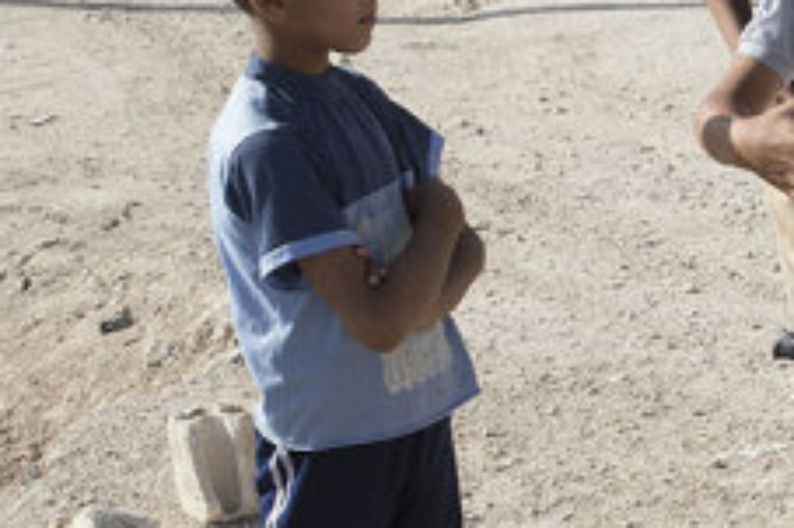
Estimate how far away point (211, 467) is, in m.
5.293
